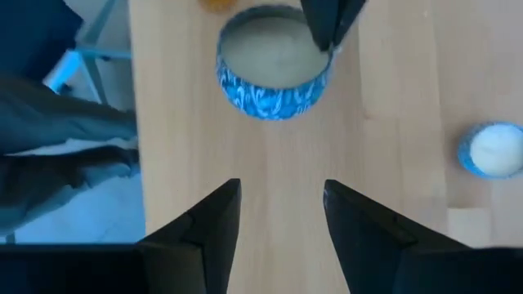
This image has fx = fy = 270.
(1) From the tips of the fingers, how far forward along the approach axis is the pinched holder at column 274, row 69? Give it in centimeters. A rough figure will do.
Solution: 5 cm.
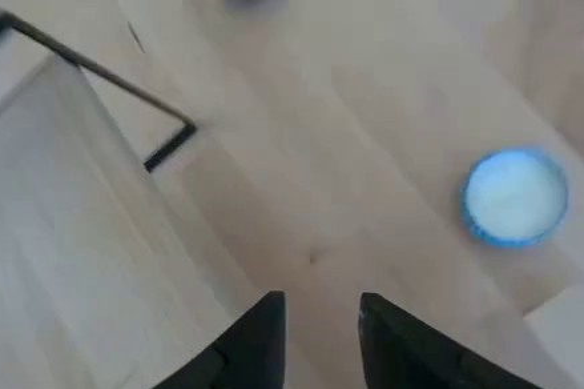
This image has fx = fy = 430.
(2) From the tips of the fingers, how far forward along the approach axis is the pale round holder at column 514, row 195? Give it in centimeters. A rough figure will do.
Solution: 16 cm.
